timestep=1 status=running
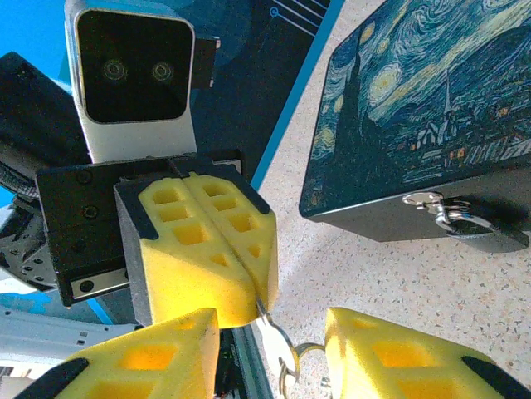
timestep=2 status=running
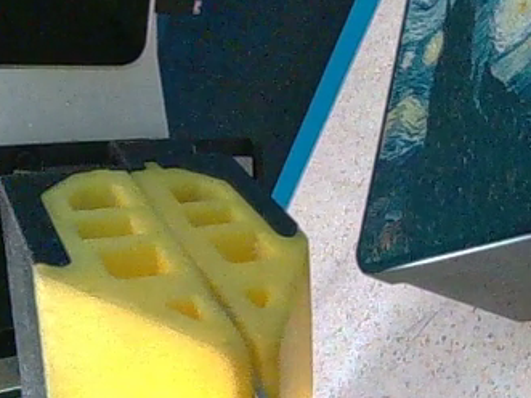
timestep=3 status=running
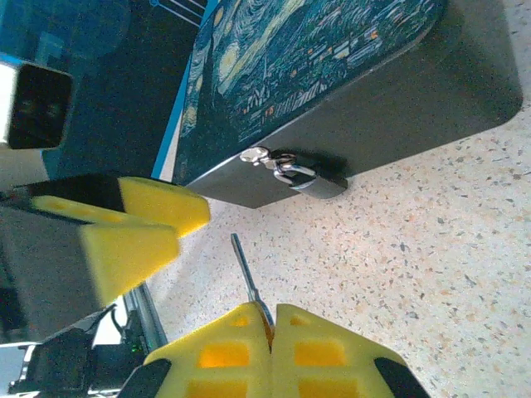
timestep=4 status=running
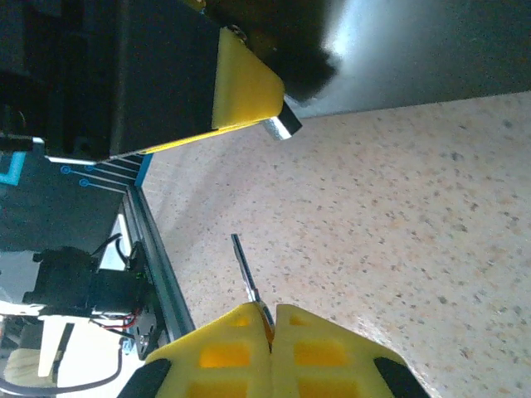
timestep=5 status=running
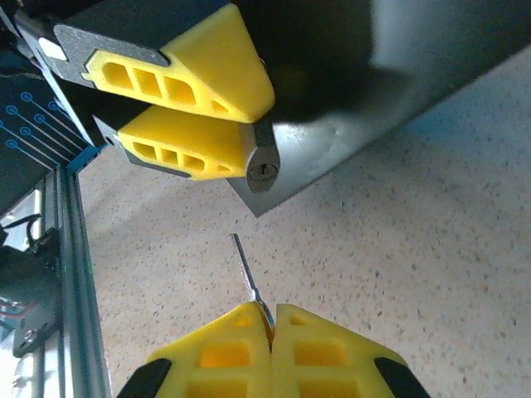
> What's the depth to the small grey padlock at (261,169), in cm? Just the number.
12.4
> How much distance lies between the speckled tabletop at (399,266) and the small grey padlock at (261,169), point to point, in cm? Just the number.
16.5
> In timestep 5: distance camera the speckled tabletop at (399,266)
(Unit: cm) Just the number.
24.0
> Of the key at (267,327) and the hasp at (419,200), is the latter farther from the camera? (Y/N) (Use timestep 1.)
Y
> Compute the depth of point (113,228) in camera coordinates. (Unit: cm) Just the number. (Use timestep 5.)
45.1
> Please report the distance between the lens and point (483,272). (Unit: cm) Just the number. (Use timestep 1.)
20.8
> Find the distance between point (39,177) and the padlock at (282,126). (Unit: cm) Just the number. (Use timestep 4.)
68.3
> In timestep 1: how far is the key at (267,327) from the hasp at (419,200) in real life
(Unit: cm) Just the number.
12.3
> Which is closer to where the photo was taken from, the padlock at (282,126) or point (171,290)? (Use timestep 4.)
padlock at (282,126)
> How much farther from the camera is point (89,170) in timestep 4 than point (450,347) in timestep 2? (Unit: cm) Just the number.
35.6
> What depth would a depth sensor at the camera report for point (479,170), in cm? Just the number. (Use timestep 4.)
15.9
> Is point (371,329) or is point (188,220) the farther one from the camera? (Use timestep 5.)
point (188,220)
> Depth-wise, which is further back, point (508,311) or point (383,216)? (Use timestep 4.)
point (383,216)
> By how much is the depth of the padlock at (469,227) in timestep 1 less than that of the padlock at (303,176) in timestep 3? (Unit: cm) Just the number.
3.4
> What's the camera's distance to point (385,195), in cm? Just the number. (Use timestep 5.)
27.7
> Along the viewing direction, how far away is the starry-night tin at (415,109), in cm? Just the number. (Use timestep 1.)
19.0
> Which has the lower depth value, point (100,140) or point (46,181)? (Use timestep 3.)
point (46,181)
